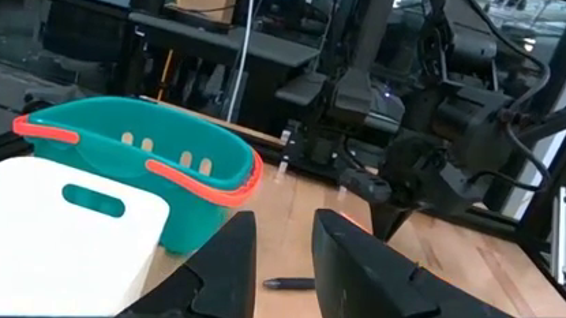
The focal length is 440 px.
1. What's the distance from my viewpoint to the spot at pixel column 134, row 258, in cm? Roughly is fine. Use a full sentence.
Measured from the camera, the spot at pixel column 134, row 258 is 32 centimeters away.
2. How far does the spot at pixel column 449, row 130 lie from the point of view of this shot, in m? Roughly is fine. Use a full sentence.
The spot at pixel column 449, row 130 has a depth from the camera of 0.49 meters.
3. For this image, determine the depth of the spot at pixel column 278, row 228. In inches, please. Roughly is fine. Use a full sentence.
From the lens, the spot at pixel column 278, row 228 is about 22 inches away.
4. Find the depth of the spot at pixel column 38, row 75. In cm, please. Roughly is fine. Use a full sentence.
From the viewpoint of this photo, the spot at pixel column 38, row 75 is 315 centimeters away.
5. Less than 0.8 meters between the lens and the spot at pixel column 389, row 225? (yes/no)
yes
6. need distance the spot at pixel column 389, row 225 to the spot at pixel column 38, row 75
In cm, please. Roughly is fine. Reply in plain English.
Straight-line distance, the spot at pixel column 389, row 225 to the spot at pixel column 38, row 75: 332 centimeters.
